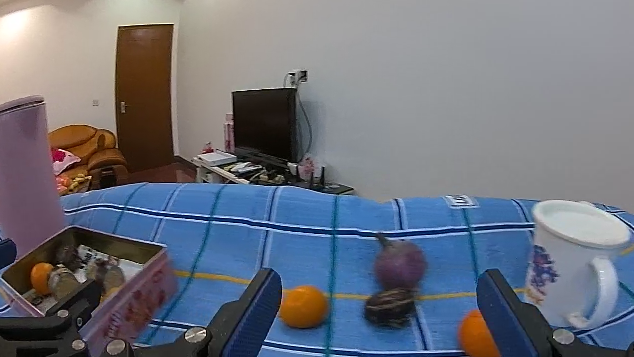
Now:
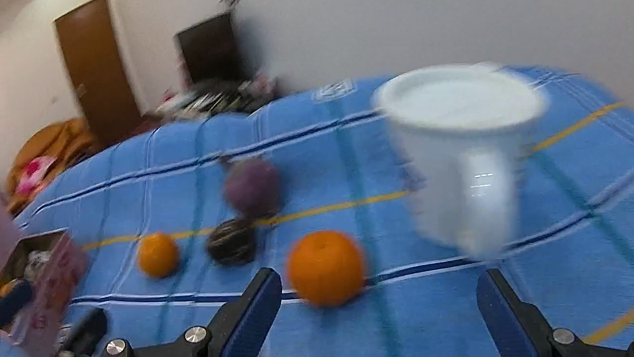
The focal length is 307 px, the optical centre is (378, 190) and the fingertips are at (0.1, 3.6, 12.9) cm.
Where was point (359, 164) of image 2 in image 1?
[480, 263]
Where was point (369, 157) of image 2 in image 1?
[489, 259]
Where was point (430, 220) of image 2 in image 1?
[546, 306]
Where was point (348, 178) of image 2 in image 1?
[474, 273]
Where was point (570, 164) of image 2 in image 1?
[629, 272]
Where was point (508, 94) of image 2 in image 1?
[612, 225]
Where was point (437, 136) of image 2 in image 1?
[581, 246]
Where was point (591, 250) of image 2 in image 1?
out of view
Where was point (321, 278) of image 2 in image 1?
[482, 342]
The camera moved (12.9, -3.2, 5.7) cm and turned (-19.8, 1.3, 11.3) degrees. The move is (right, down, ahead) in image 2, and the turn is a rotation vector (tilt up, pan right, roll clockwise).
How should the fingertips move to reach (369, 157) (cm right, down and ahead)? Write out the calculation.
In image 1: (489, 259)
Lens distortion: too large to triangulate
Depth by eye ≈ 27.1 cm
Right of the camera = (x − centre x) × depth / focal length = (369 − 378) × 27.1 / 307 = -0.8 cm
Down from the camera = (y − centre y) × depth / focal length = (157 − 190) × 27.1 / 307 = -2.9 cm
From the fingertips = (right, down, depth) − fingertips = (-0.8, -2.9, 27.1) − (0.1, 3.6, 12.9) = (-0.9, -6.5, 14.2) cm
Between the fingers? no
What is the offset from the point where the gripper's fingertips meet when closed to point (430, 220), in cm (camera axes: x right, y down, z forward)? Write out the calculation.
In image 1: (546, 306)
Lens distortion: too large to triangulate
Depth by eye ≈ 19.2 cm
Right of the camera = (x − centre x) × depth / focal length = (430 − 378) × 19.2 / 307 = 3.3 cm
Down from the camera = (y − centre y) × depth / focal length = (220 − 190) × 19.2 / 307 = 1.9 cm
From the fingertips = (right, down, depth) − fingertips = (3.3, 1.9, 19.2) − (0.1, 3.6, 12.9) = (3.2, -1.7, 6.3) cm
Between the fingers? no
